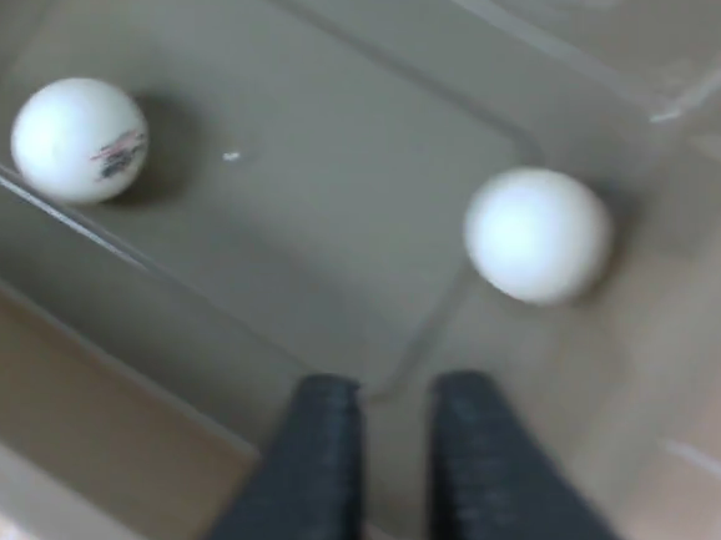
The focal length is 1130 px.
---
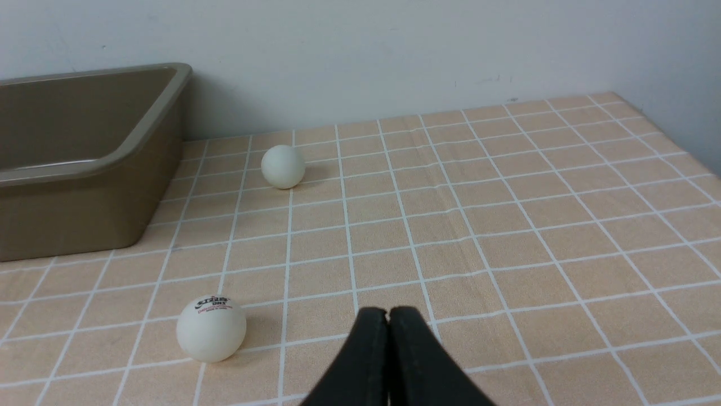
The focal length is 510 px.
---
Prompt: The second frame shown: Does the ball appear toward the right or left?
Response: left

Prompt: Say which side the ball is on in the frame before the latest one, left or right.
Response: right

